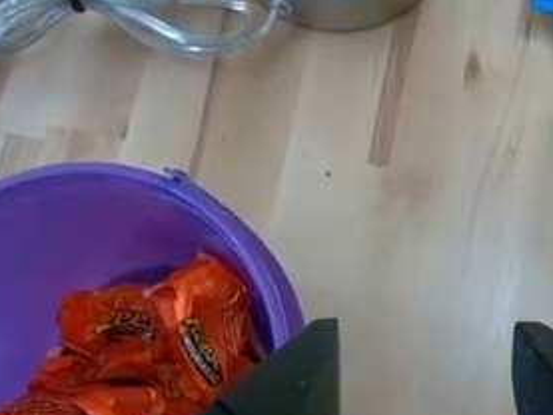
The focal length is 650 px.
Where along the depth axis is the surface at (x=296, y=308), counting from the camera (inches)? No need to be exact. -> approximately 9 in
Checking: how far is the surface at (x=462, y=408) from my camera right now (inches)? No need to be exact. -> approximately 12 in
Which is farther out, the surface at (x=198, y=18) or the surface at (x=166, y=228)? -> the surface at (x=198, y=18)
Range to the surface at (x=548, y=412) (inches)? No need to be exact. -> approximately 3 in
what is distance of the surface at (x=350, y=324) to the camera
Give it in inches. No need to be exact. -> approximately 13 in
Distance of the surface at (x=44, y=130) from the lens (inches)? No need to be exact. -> approximately 15 in
